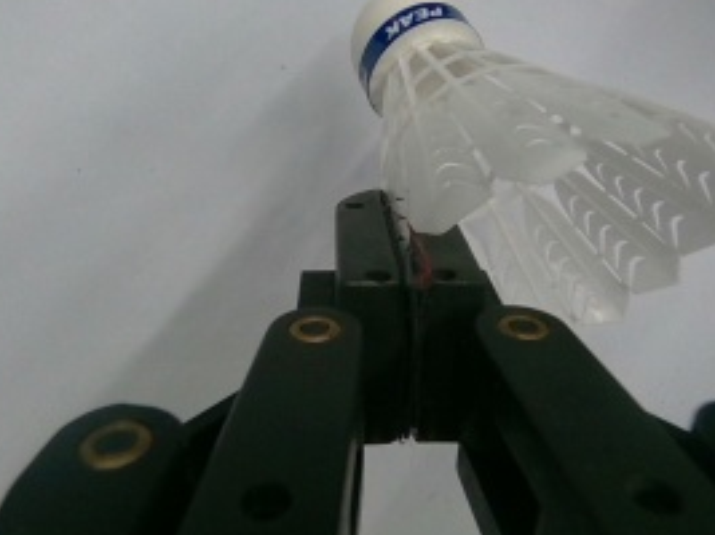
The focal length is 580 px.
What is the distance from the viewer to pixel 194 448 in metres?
0.065

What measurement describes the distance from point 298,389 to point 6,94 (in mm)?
128

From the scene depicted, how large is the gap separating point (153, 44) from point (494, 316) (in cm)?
12.6

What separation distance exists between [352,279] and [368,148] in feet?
0.266

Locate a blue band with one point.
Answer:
(405,28)

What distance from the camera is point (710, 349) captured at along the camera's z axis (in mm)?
163

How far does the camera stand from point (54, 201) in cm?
14.2

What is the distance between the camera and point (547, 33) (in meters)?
0.180

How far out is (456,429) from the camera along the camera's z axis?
8.8cm

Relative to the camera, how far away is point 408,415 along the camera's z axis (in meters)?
0.090

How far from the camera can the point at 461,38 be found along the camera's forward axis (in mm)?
101

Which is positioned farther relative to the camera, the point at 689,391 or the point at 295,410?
the point at 689,391

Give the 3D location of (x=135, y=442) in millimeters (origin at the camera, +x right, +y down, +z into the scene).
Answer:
(-23, 18, 60)

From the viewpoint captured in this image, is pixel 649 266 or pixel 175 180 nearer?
pixel 649 266

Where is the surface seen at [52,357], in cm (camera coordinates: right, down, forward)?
(-7.1, 2.1, 13.3)

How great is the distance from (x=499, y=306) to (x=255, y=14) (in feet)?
0.402

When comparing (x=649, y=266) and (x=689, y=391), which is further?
(x=689, y=391)

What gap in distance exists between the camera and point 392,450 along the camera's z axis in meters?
0.141
